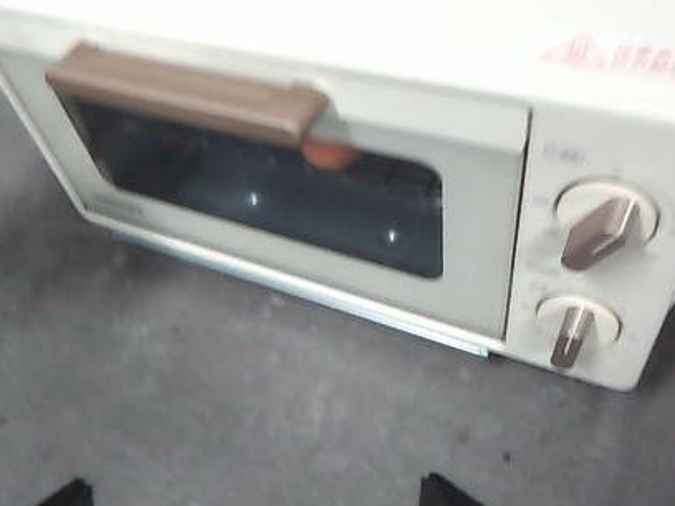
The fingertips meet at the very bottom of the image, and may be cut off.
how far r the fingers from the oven Around 21.5cm to the oven.
